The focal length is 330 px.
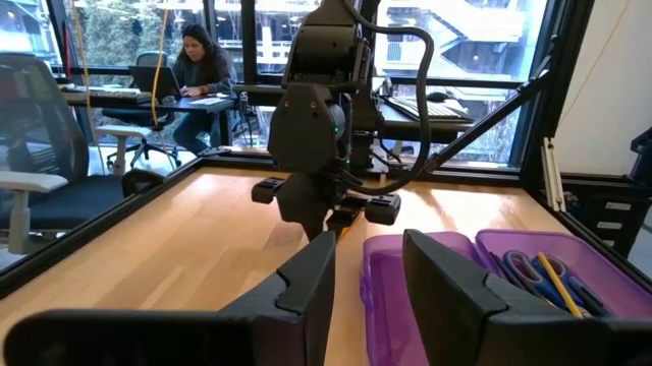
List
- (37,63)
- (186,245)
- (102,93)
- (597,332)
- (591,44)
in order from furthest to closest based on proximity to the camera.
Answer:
1. (102,93)
2. (37,63)
3. (591,44)
4. (186,245)
5. (597,332)

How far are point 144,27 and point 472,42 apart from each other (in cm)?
310.6

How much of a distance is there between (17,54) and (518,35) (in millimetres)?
3505

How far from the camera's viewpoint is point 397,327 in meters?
0.335

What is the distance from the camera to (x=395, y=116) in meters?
0.990

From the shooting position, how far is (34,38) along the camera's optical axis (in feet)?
10.571

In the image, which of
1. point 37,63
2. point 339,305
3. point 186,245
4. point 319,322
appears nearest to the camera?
point 319,322

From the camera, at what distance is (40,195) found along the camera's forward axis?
1.317 metres

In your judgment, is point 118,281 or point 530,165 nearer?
point 118,281

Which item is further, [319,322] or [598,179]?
[598,179]

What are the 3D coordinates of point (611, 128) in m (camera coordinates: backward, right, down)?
(-0.686, 0.594, -0.120)

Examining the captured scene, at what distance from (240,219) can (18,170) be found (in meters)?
1.288

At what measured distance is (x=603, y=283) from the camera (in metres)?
0.409

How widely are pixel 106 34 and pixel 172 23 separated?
26.06 inches

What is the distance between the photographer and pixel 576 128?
2.263ft

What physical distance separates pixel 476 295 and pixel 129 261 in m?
0.458

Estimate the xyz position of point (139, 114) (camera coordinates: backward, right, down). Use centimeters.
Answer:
(-205.4, -119.2, -44.8)

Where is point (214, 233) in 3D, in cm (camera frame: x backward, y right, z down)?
(-49.0, -17.0, 7.1)

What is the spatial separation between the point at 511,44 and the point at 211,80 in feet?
8.732

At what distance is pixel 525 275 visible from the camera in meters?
0.406

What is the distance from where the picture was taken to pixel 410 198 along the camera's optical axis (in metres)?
0.637

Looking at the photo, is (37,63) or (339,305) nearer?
(339,305)

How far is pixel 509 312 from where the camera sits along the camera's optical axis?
2.21 inches
